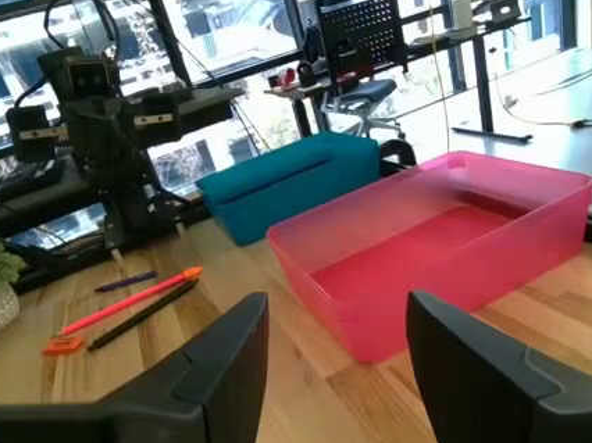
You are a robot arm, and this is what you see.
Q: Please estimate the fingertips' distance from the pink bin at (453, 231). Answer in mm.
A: 430 mm from the fingertips.
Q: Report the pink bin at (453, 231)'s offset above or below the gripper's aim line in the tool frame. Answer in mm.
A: Shift 121 mm down.
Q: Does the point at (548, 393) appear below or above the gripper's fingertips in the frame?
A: In the frame, the point at (548, 393) is below the gripper's fingertips.
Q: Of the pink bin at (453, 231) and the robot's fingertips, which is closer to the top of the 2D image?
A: The pink bin at (453, 231) is closer to the top edge than the robot's fingertips.
